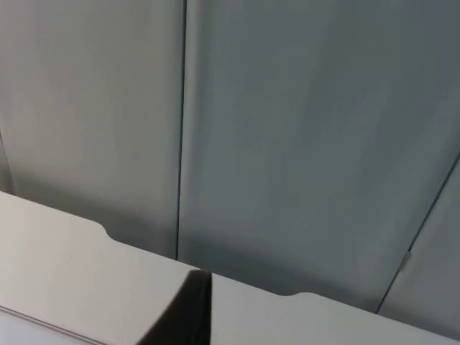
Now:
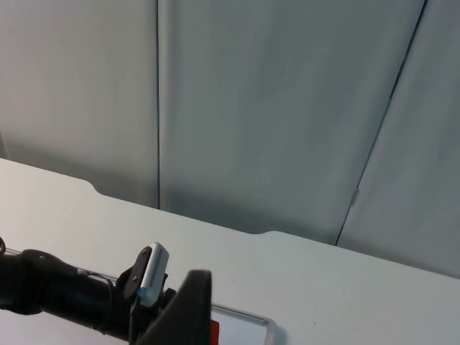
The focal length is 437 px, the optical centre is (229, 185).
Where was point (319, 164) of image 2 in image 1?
[364, 222]
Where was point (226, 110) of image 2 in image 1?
[257, 156]
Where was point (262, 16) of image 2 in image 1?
[307, 55]
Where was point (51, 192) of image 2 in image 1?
[58, 237]
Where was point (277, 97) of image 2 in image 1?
[319, 146]
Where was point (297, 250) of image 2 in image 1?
[334, 318]
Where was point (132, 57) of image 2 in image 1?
[153, 93]
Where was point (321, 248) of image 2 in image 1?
[362, 316]
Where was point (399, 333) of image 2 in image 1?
out of view
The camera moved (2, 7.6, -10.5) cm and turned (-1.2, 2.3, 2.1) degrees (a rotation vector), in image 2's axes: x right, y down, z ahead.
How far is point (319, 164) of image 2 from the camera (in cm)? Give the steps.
In image 1: (364, 222)
Lens distortion: small
Corrected for the turn = (364, 222) rotated by (1.2, -2.3, -2.1) degrees = (346, 208)
Disparity in y = 208 - 164 = 44 px
Pixels from centre = 208 - 185 = 23 px
Depth = (focal length * move down - pixels from centre * move ahead) / disparity = (437 * 7.6 - 23 * (-10.5)) / 44 = (3321.2 - (-241.5)) / 44 = 3562.7 / 44 = 81.0 cm
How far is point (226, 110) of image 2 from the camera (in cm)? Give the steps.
In image 1: (257, 156)
Lens distortion: small
Corrected for the turn = (257, 156) rotated by (1.2, -2.3, -2.1) degrees = (238, 146)
Disparity in y = 146 - 110 = 36 px
Pixels from centre = 146 - 185 = -39 px
Depth = (focal length * move down - pixels from centre * move ahead) / disparity = (437 * 7.6 - (-39) * (-10.5)) / 36 = (3321.2 - 409.5) / 36 = 2911.7 / 36 = 80.9 cm
